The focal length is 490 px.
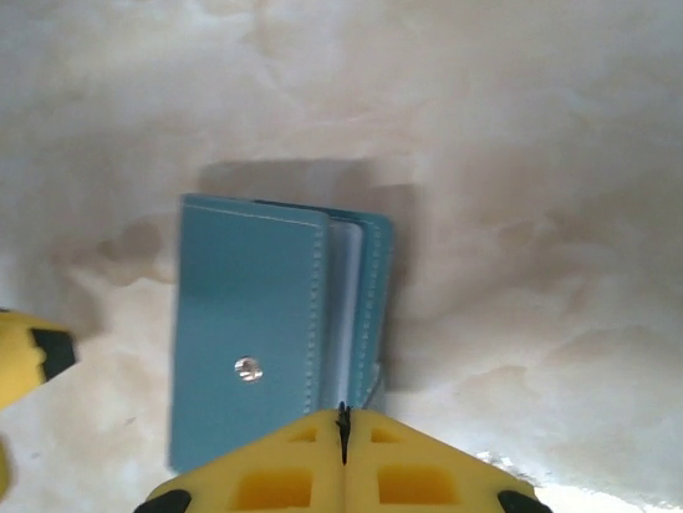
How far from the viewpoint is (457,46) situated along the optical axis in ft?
0.456

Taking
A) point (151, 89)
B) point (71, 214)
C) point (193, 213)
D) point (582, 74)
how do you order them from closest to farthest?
point (582, 74), point (193, 213), point (151, 89), point (71, 214)

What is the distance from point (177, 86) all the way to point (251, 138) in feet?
0.139

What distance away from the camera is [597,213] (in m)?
0.126

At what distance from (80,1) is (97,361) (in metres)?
0.158

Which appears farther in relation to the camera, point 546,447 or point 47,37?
point 47,37

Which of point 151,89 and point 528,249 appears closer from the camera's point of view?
point 528,249

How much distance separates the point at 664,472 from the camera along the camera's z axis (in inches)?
4.83

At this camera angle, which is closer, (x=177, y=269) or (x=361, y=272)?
(x=361, y=272)

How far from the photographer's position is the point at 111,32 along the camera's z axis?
20.3cm

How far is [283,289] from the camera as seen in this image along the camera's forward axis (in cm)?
14.2

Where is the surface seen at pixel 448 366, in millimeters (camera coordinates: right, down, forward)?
(32, 33, 146)

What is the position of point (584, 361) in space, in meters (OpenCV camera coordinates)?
(0.065, 0.028, 0.130)

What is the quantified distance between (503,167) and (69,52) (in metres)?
0.196

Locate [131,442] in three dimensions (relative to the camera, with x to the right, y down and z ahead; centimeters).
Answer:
(-9.2, 8.1, 21.2)

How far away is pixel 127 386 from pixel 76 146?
0.109m

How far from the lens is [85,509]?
23.0 cm

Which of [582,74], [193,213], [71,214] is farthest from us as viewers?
[71,214]

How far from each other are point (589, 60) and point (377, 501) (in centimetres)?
11.9

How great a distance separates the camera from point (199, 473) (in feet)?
0.222

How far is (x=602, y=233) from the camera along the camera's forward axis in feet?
0.412

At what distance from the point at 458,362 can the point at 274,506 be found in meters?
0.086

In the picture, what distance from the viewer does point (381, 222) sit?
0.447 ft
